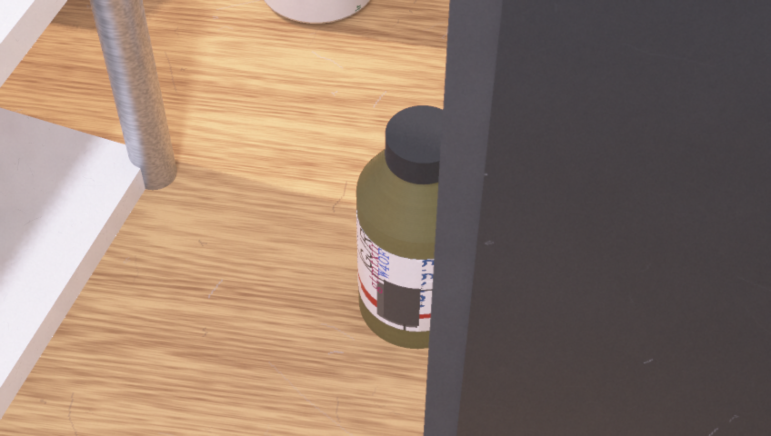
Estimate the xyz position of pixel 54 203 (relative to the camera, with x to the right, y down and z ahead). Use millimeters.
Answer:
(-157, -7, 588)

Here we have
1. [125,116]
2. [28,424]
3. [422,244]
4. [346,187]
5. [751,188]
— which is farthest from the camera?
[346,187]

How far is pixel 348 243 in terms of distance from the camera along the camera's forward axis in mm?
594

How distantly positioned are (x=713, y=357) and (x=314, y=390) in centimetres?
28.4

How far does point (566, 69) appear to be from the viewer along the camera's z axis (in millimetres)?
220

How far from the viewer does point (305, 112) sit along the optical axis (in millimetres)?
645

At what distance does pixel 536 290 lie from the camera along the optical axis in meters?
0.275

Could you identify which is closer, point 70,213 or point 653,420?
point 653,420

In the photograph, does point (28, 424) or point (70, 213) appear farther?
point (70, 213)

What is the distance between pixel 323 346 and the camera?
0.559 metres

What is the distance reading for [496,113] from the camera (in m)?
0.231

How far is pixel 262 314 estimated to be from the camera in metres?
0.569

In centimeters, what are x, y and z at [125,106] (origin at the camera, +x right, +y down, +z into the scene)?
(-11.9, -5.1, 56.6)

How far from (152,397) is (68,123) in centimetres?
17.1

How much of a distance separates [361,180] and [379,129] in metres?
0.133

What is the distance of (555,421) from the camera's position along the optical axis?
32.0 cm

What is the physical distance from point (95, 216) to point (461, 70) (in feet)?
1.277

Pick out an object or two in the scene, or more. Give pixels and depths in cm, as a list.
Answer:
- bottle (400, 228): 49.3 cm
